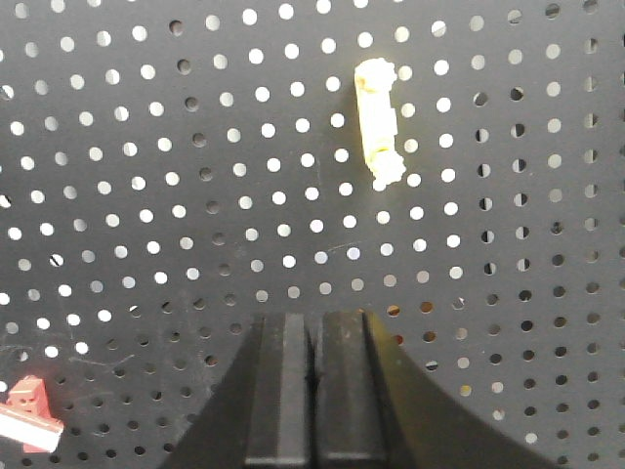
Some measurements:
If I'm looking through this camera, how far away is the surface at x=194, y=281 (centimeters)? Estimated at 23.7 centimeters.
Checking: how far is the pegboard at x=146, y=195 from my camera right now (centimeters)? Its depth is about 22.7 centimeters.
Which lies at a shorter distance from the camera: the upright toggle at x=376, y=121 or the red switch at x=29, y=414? The upright toggle, I think.
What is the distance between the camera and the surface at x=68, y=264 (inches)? Approximately 9.3 inches.
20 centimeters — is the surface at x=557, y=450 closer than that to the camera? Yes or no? No
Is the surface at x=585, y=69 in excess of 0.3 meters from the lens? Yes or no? No
